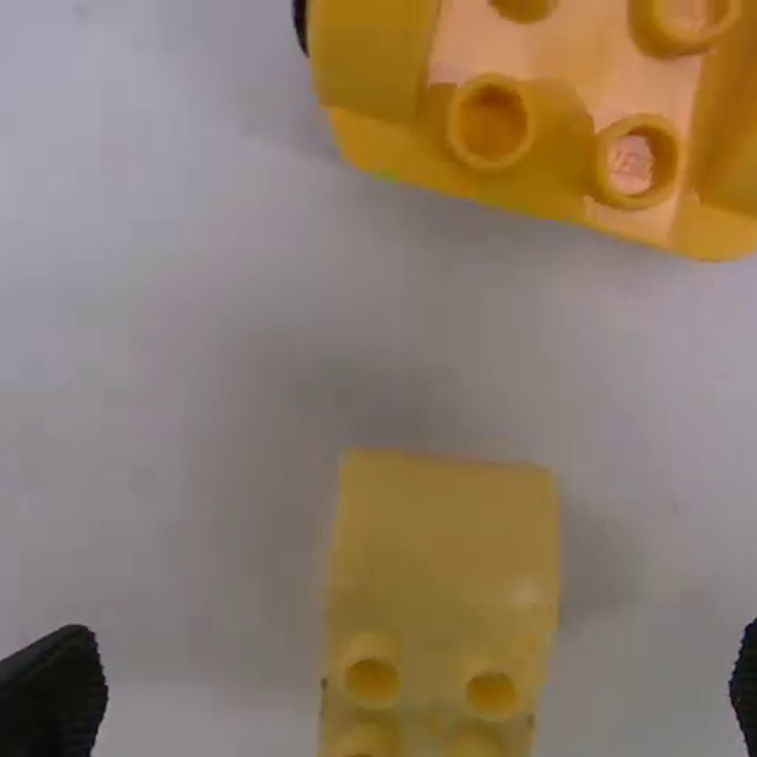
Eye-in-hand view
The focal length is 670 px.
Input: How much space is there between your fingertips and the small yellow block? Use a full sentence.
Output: The small yellow block is located 0.5 in from the end effector's fingertips.
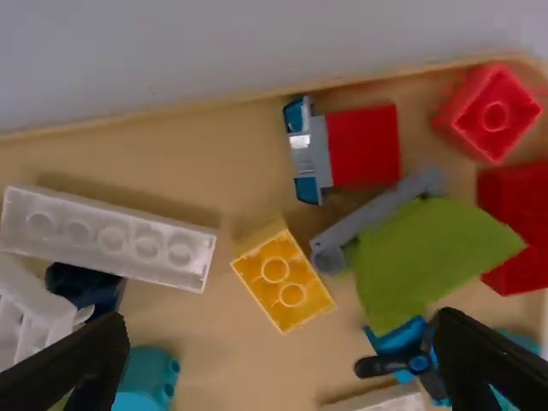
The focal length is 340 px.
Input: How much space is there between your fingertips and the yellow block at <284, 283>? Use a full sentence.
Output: The yellow block at <284, 283> is located 2.8 in from the end effector's fingertips.
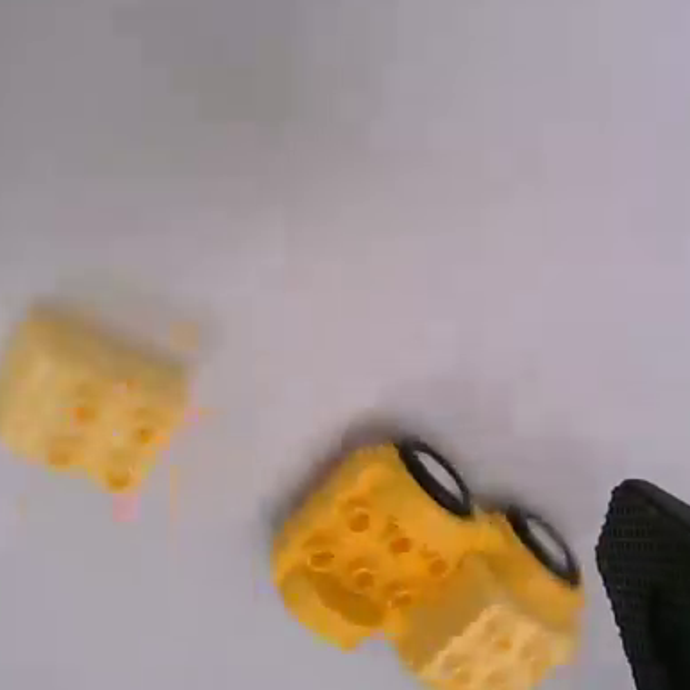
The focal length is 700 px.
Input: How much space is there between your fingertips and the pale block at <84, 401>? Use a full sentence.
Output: The pale block at <84, 401> is located 3.2 in from the end effector's fingertips.
